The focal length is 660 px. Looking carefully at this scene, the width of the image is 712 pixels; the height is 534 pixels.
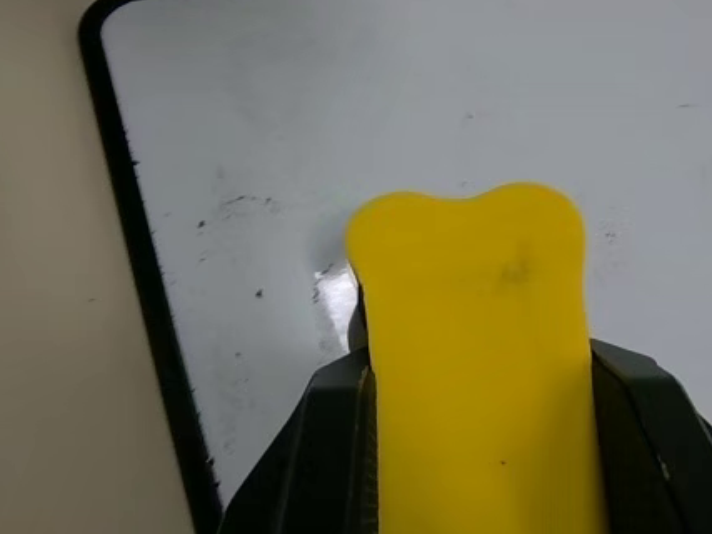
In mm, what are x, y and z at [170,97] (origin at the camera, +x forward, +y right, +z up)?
(126, -34, 31)

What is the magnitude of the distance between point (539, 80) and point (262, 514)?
103 millimetres

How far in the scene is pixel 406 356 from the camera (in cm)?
8.6

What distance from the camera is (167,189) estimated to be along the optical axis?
11.8cm

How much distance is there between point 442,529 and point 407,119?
77mm

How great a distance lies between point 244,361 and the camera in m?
0.104

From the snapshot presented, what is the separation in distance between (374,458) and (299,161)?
0.060m

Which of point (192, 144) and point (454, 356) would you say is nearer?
point (454, 356)

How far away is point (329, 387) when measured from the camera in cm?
8.7

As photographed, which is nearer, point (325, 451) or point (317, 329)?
point (325, 451)

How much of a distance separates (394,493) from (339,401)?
0.014 metres

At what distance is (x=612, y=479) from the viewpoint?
79 millimetres

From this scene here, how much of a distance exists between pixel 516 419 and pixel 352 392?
0.021m

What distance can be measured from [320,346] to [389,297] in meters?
0.020

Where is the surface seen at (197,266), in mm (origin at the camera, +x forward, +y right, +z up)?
(111, -26, 0)

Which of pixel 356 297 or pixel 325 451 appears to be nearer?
pixel 325 451

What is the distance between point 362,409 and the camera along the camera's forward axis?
3.20 inches

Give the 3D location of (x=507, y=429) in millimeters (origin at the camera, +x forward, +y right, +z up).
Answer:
(79, 19, -20)

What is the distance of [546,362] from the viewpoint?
83mm

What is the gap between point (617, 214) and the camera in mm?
120

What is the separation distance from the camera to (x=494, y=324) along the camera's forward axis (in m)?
0.085
